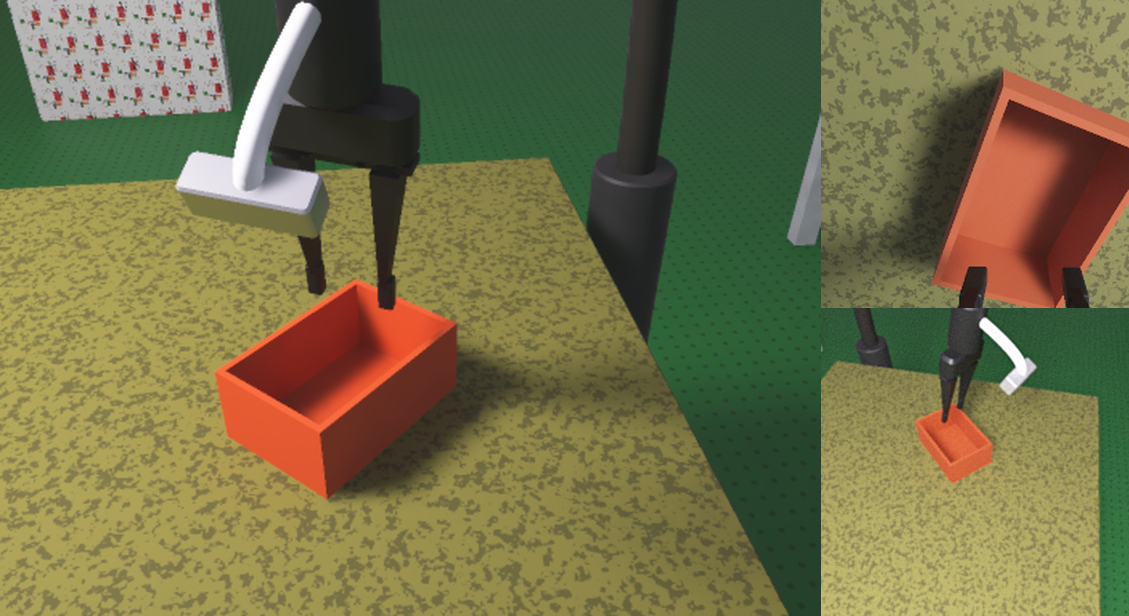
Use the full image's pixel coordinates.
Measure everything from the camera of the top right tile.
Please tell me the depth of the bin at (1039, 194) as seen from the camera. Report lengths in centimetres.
I'd estimate 25.9 centimetres.
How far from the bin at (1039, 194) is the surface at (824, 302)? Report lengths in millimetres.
About 234 millimetres apart.
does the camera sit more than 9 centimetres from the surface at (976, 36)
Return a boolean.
True
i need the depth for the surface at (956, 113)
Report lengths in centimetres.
Approximately 24.4 centimetres.
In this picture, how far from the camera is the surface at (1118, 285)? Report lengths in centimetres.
Roughly 29.3 centimetres from the viewpoint.
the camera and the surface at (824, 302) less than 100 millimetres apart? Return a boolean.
False
